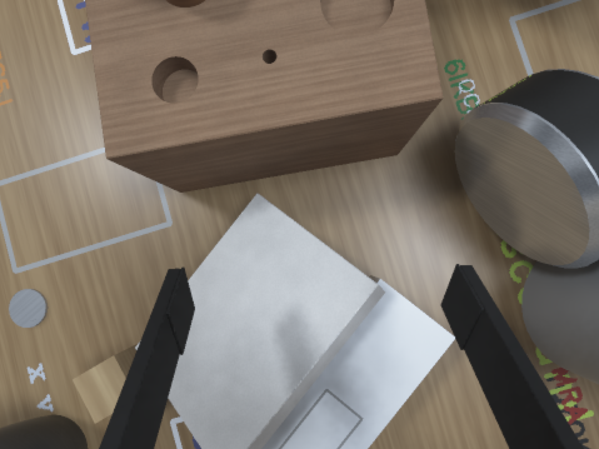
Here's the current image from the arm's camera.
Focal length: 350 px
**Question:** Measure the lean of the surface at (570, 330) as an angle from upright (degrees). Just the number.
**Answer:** 0

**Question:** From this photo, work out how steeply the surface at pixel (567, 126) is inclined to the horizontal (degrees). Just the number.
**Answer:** 20

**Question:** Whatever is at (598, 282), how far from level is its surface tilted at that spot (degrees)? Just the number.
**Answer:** 90

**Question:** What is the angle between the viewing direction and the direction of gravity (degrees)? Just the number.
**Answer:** 6

